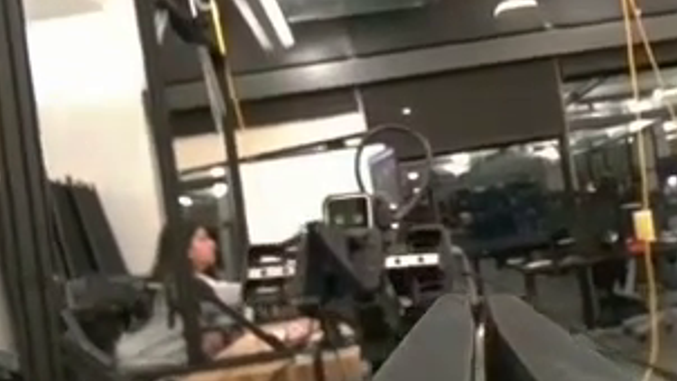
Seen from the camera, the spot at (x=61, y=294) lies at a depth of 786 millimeters.
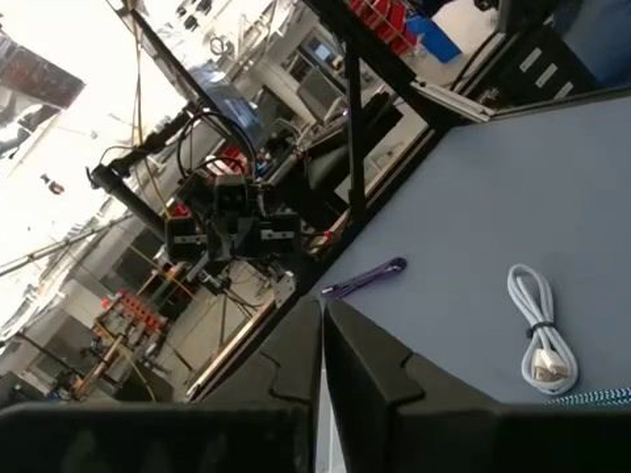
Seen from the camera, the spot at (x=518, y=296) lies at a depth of 335 millimeters.
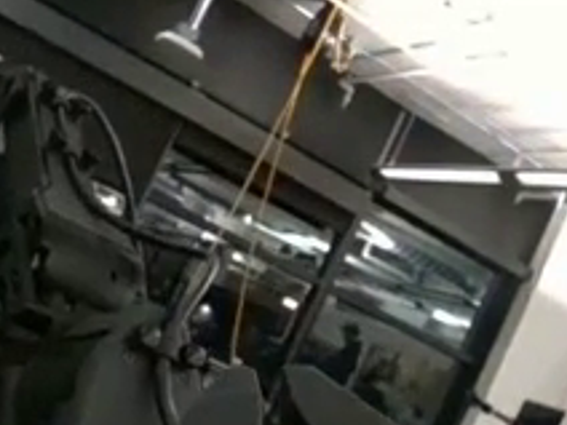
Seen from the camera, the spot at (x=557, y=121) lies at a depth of 4548 millimeters.
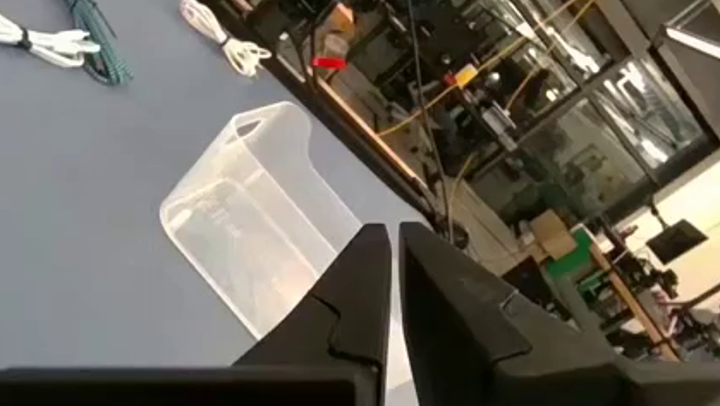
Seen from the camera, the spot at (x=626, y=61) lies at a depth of 4116 millimeters.
